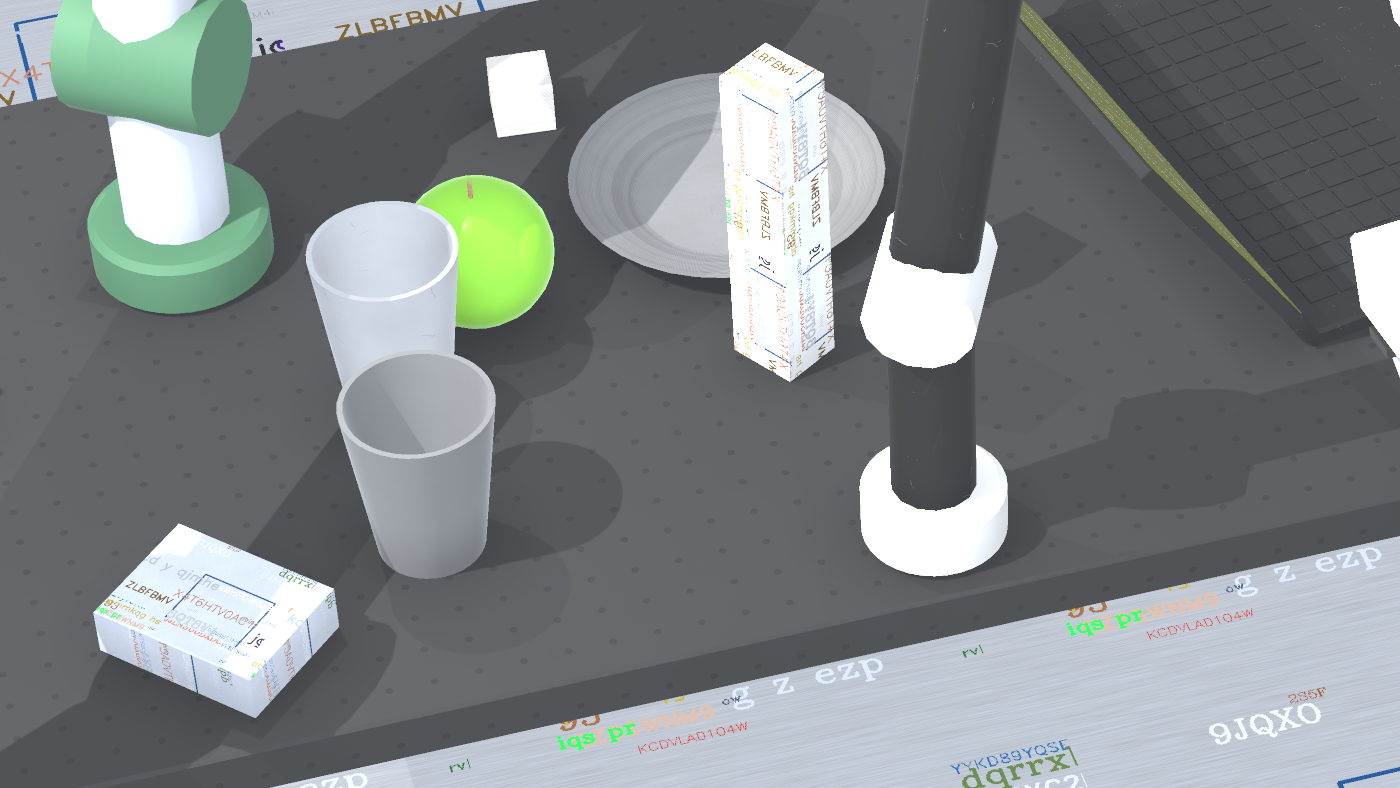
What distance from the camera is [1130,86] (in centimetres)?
273.9

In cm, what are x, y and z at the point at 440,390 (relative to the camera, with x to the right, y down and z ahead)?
(-13.2, -0.2, 249.2)

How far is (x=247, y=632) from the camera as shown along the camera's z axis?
2436 millimetres

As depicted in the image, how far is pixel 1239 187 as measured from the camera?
2.672 m

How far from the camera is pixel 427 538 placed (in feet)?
8.113

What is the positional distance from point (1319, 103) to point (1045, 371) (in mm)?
255

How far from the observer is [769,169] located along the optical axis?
2499mm

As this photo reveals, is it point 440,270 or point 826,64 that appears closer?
point 440,270

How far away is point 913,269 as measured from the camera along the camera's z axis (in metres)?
2.357

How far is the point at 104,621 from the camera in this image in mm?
2452

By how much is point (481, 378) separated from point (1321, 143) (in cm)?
52.3

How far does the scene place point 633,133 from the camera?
2730mm

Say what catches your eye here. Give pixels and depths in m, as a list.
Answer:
- cup (422, 457): 2.425 m

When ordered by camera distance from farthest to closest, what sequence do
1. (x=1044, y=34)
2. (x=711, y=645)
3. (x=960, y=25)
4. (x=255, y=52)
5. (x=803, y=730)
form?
1. (x=255, y=52)
2. (x=803, y=730)
3. (x=1044, y=34)
4. (x=711, y=645)
5. (x=960, y=25)

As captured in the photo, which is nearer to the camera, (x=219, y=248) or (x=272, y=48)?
(x=219, y=248)

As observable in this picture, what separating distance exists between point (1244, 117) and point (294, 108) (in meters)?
0.535

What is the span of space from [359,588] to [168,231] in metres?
0.261

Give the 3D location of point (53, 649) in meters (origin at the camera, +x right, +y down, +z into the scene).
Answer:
(-0.326, 0.129, 2.474)
